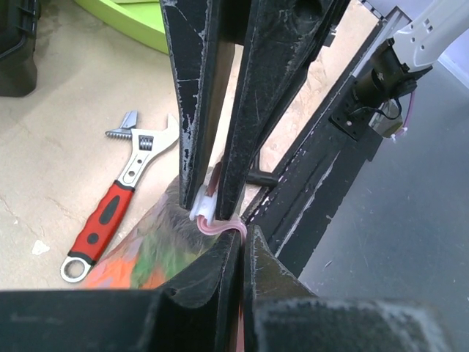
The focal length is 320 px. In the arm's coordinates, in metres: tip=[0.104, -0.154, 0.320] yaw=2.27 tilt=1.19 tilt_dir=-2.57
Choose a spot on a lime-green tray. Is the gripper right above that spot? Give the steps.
Lime-green tray: at (134, 18)
Where the gripper would land: (179, 265)
Gap right in the image ≈ -0.098 m
Gap up in the image ≈ 0.312 m
Image right, in the arm's axes = (cos(yaw), sin(yaw)) = (cos(2.27), sin(2.27)) = (-0.644, 0.765)
Image up, in the arm's axes = (-sin(yaw), cos(yaw)) = (-0.765, -0.644)
Move = gap right · image right + gap up · image up = -0.098 · (-0.644, 0.765) + 0.312 · (-0.765, -0.644) = (-0.176, -0.276) m
New position = tip + move = (0.104, -0.154) + (-0.176, -0.276) = (-0.072, -0.430) m
Length of the move = √((-0.176)² + (-0.276)²) = 0.327 m
Lined up (within 0.02 m)? 0.327 ≥ 0.02, so no
